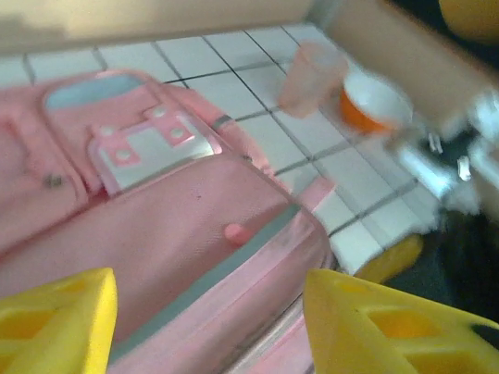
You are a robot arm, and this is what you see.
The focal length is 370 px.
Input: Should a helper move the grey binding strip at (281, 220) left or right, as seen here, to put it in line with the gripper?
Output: Left
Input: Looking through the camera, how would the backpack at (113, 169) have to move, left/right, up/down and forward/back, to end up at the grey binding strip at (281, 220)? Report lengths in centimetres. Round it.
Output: Right by 14 cm, down by 4 cm and back by 4 cm
